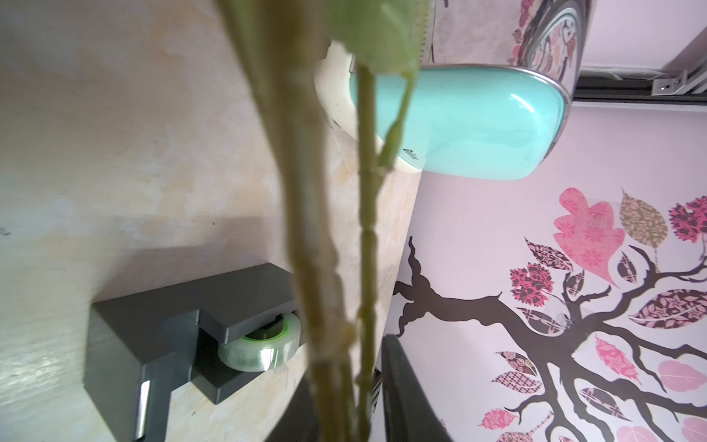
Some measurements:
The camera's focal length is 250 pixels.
What is the depth value of the point at column 87, row 53? -> 10.3 centimeters
which is deeper the point at column 527, row 427 or the point at column 94, row 420 -> the point at column 527, row 427
I'd like to know the distance between the point at column 298, row 327 and the point at column 471, row 49. -> 20.9 centimeters
How far away from the viewer does the point at column 81, row 293 sit? -> 11.8 centimeters
So how far away from us is the point at column 396, row 232 in this picture? -> 52.0 centimeters
Camera distance of the point at column 298, row 327? -> 16.8 centimeters
Find the distance between the point at column 471, row 49 and the camera. -> 16.3 centimeters
